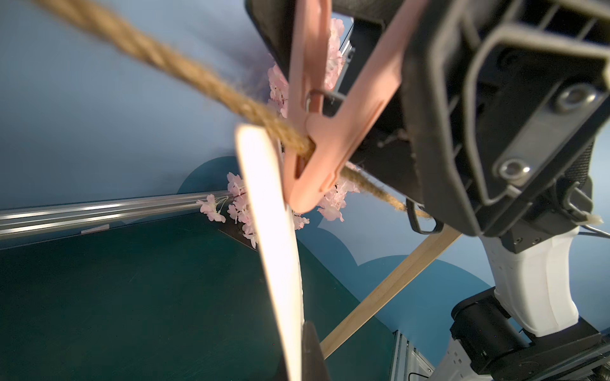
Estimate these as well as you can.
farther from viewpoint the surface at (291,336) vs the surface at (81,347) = The surface at (81,347).
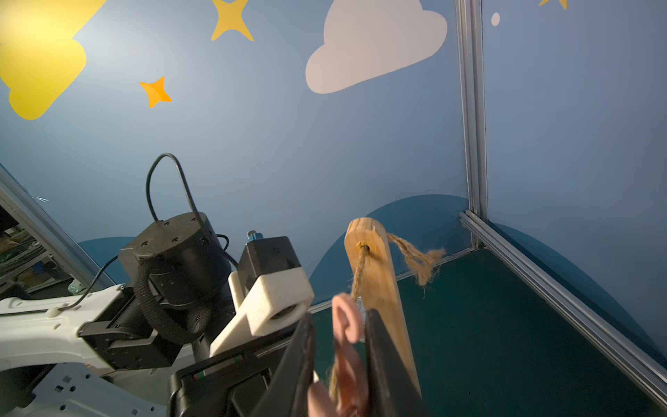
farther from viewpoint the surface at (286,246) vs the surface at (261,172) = The surface at (261,172).
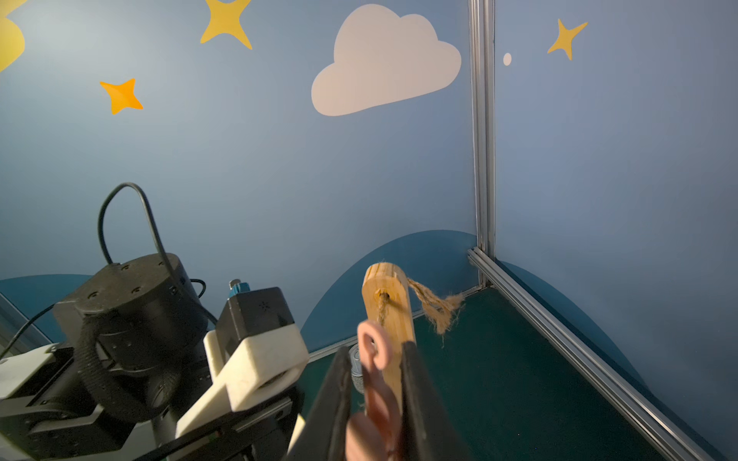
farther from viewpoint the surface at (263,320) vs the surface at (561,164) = The surface at (561,164).
